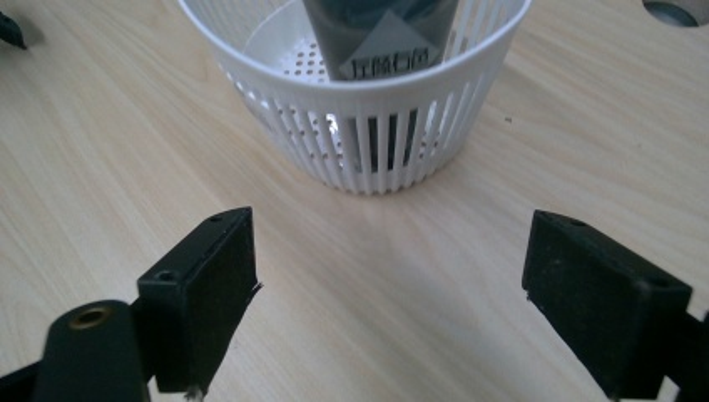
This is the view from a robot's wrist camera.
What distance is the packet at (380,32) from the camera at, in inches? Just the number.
4.9
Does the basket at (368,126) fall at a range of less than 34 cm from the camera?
yes
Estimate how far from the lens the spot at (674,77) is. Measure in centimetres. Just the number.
23.5
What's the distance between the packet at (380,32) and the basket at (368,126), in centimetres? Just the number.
3.7
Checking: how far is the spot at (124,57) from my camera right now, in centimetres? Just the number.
27.7
